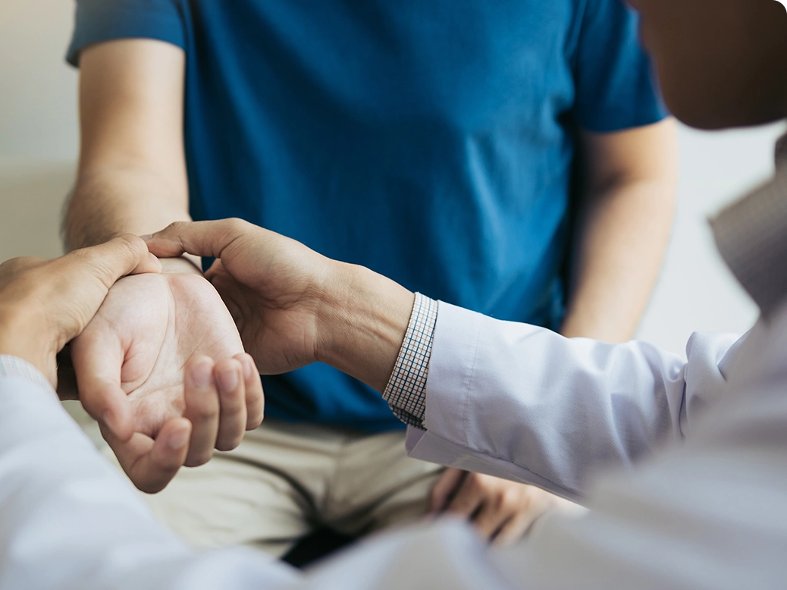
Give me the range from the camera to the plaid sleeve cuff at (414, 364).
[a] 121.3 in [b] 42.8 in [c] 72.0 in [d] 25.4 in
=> d
